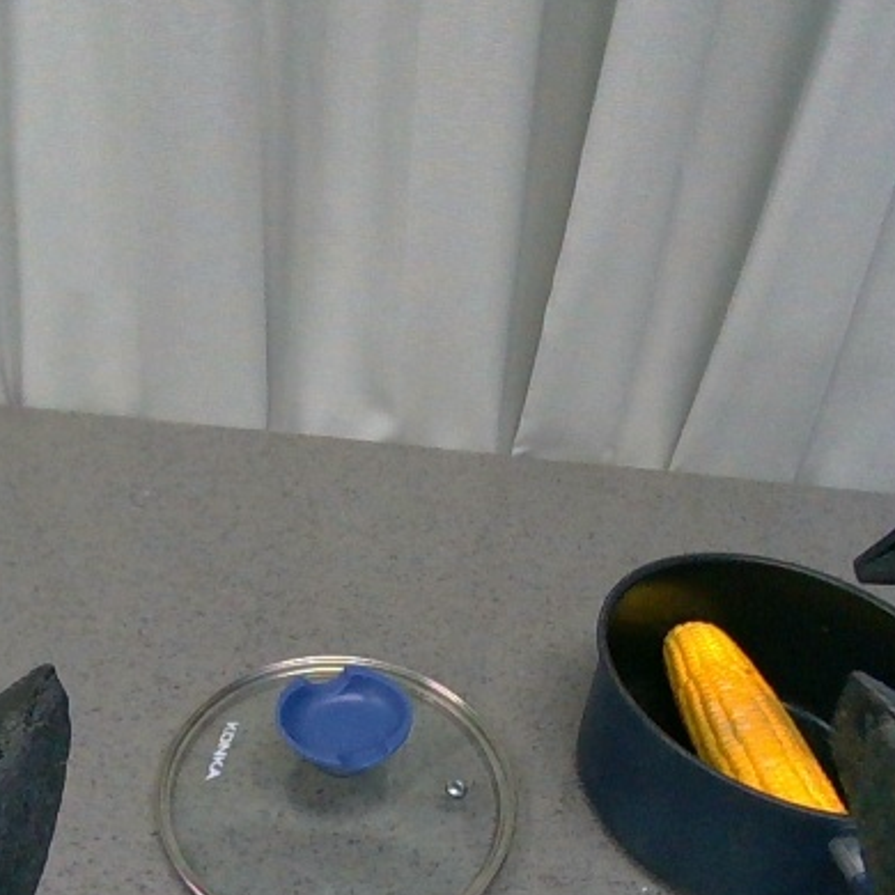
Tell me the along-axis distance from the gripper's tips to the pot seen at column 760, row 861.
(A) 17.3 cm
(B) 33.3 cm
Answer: A
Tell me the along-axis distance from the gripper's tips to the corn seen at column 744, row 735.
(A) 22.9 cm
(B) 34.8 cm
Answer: A
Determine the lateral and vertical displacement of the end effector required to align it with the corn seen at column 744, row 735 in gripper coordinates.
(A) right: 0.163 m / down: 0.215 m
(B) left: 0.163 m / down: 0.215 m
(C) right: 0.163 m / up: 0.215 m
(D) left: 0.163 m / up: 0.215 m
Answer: A
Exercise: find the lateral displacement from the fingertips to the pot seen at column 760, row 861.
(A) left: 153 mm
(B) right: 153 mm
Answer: B
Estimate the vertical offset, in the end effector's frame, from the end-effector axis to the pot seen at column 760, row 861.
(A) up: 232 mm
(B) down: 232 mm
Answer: B
